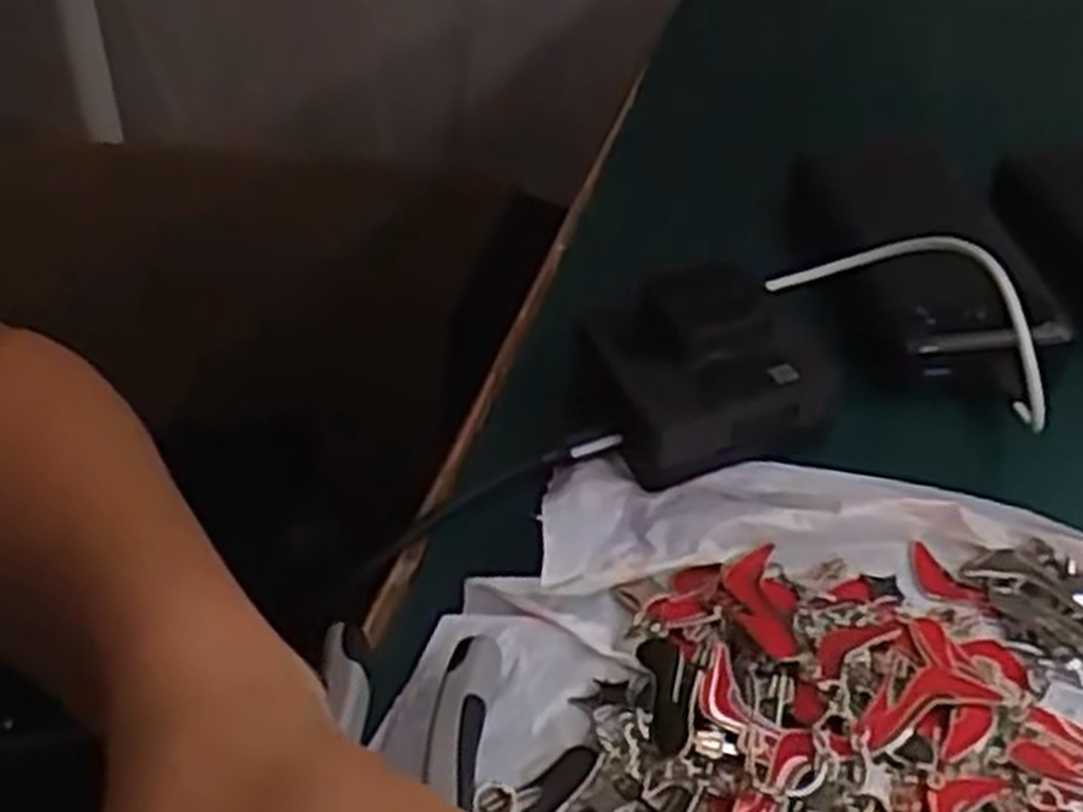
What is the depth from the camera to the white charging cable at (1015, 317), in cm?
42.5
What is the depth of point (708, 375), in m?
0.402
